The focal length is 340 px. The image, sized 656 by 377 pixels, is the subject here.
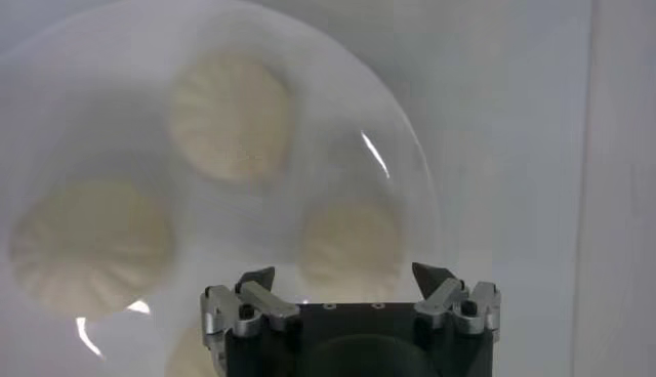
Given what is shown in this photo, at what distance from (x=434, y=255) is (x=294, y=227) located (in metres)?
0.112

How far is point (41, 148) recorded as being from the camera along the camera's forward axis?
0.640 feet

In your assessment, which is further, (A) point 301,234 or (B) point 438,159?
(B) point 438,159

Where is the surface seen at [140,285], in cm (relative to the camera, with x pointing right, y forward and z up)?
(-12.5, 22.1, -6.0)

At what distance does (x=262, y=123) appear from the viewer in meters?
0.241

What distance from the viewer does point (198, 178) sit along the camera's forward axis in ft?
0.758

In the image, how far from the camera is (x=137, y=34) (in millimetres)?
198

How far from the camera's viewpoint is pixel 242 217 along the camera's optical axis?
0.240 meters

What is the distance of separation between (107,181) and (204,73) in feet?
0.306

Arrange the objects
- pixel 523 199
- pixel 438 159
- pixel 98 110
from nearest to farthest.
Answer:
pixel 98 110 → pixel 438 159 → pixel 523 199

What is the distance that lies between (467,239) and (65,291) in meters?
0.304

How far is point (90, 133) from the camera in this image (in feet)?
0.676

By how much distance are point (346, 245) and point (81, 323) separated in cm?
18.2

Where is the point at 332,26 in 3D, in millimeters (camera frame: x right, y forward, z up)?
(2, 263, 132)

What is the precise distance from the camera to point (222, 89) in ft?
0.746

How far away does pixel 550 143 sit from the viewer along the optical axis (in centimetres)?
33.2

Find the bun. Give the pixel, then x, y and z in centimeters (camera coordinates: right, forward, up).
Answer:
[350, 245], at (1.5, 26.2, -3.9)

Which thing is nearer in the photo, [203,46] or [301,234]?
[203,46]
